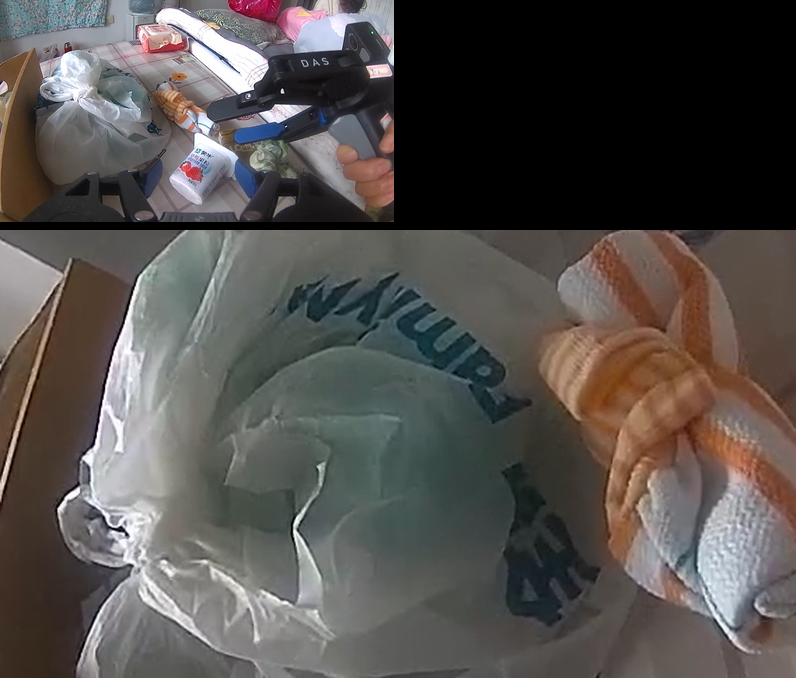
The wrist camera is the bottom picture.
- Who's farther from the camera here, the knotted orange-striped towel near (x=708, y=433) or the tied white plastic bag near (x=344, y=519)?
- the tied white plastic bag
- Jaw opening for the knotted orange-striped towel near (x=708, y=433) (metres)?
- 0.048 m
